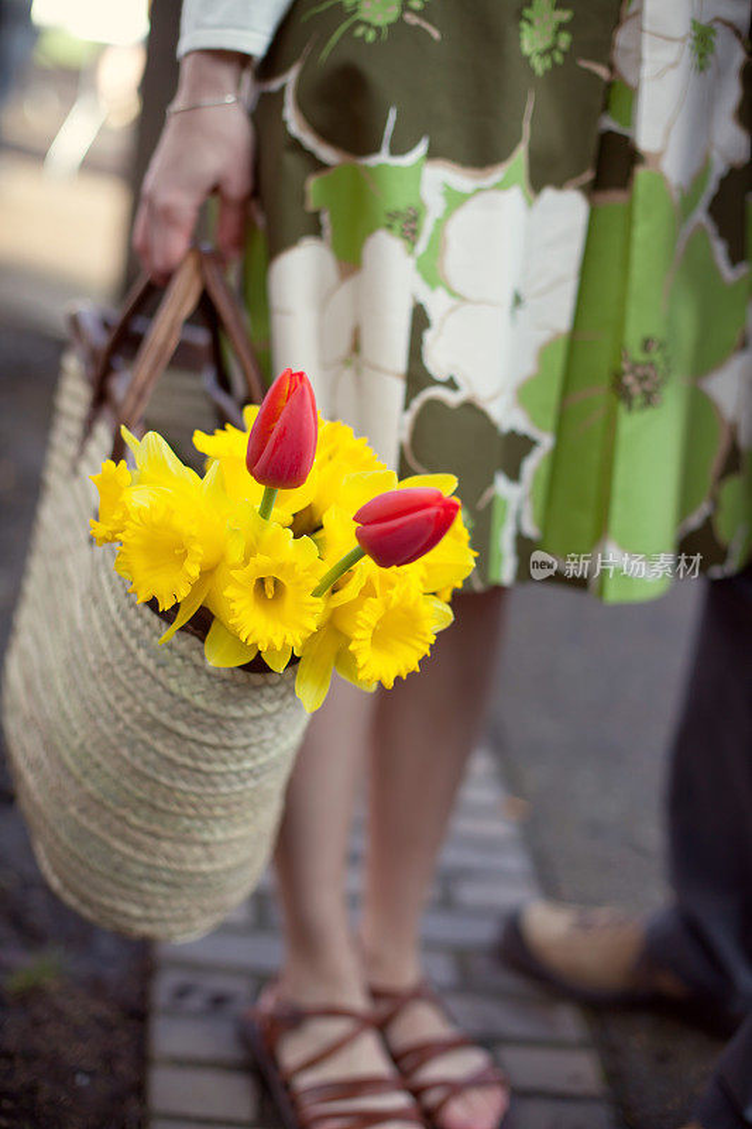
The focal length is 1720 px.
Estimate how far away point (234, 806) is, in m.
1.42
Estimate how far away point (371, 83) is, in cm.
138.8
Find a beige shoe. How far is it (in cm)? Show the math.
Location: (604, 963)
Endpoints: (508, 920), (737, 1022)
Size in pixels = √((737 - 508)² + (1022 - 920)²) = 251 px
True size ≈ 27.7 cm
Distance from the camera = focal length · true size / size in pixels = 1720 · 27.7 / 251 = 189.8 cm
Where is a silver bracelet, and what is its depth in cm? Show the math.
Location: (203, 105)
Endpoints: (165, 110), (240, 98)
Size in pixels = √((240 - 165)² + (110 - 98)²) = 76 px
True size ≈ 6.3 cm
Distance from the camera = focal length · true size / size in pixels = 1720 · 6.3 / 76 = 142.6 cm
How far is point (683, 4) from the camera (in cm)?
143.5
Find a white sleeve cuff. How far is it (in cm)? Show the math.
Location: (225, 41)
Endpoints: (178, 41), (270, 41)
Size in pixels = 270 - 178 = 92 px
True size ≈ 7.5 cm
Distance from the camera = focal length · true size / size in pixels = 1720 · 7.5 / 92 = 140.2 cm
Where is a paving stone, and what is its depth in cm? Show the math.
Location: (517, 1019)
Endpoints: (450, 1008), (586, 1029)
Size in pixels = √((586 - 450)² + (1029 - 1008)²) = 138 px
True size ≈ 14.8 cm
Distance from the camera = focal length · true size / size in pixels = 1720 · 14.8 / 138 = 184.5 cm
